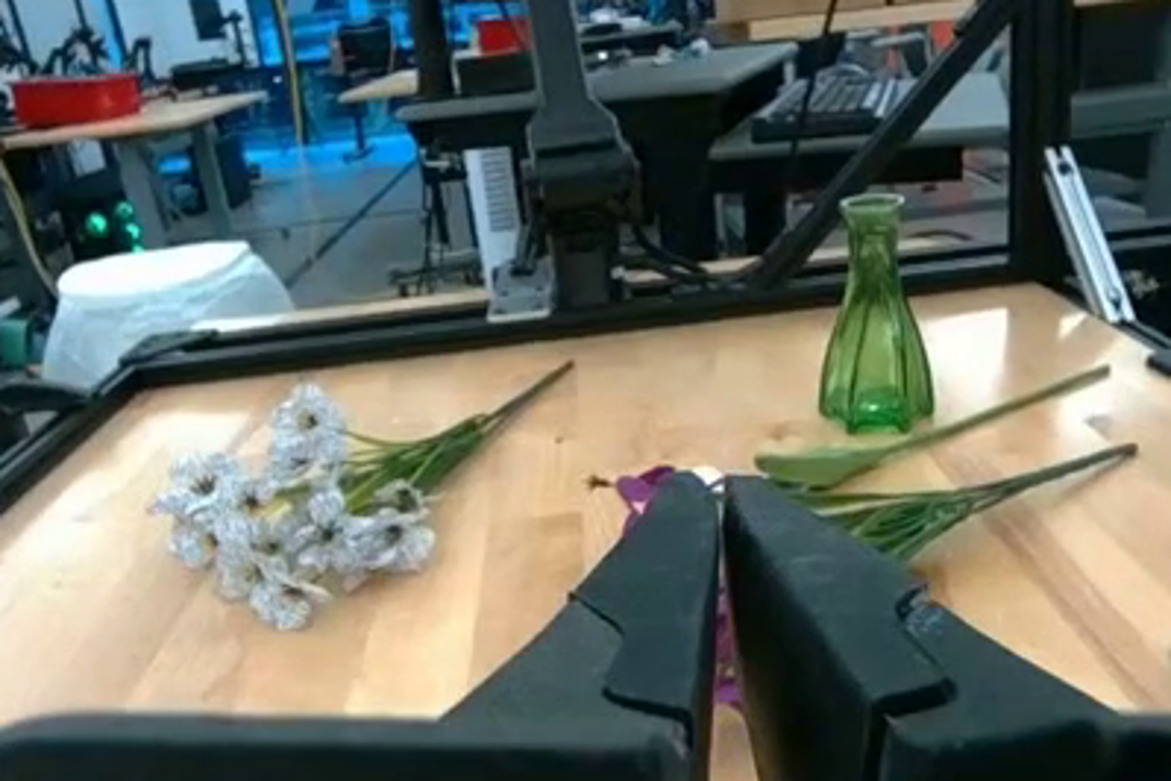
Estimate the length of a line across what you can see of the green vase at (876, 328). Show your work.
Physical size ≈ 13.2 cm
Edge pixels: (876, 195), (876, 430)
Size in the image = 430 - 195 = 235 px
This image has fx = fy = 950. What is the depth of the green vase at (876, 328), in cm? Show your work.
Distance = focal length × physical size / size in the image = 950 × 13.2 / 235 = 53.4 cm
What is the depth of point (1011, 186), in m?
0.754
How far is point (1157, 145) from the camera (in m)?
2.743
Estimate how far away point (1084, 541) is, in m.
0.419
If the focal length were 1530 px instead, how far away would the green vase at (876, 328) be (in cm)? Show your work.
Distance = focal length × physical size / size in the image = 1530 × 13.2 / 235 = 85.9 cm
